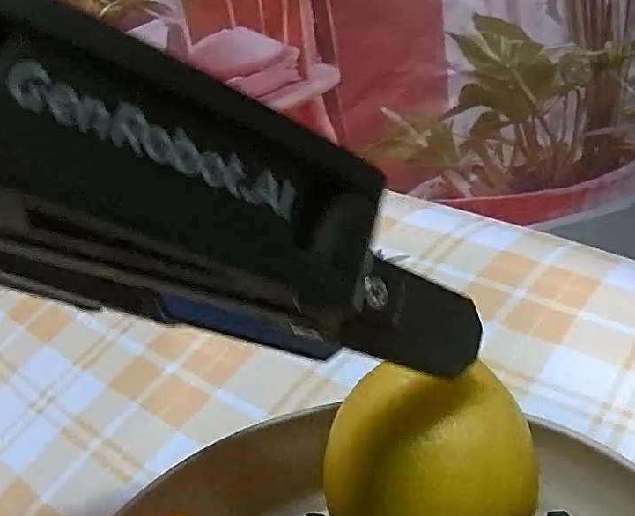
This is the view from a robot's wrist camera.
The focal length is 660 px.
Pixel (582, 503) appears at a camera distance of 16 centimetres.
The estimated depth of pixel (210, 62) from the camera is 58 centimetres.
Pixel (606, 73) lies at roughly 68 centimetres from the camera.
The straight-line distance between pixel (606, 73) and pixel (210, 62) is 43 centimetres.
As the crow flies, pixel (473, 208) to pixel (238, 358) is 54 centimetres.
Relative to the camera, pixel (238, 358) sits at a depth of 26 centimetres.
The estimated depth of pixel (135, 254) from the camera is 8 centimetres.
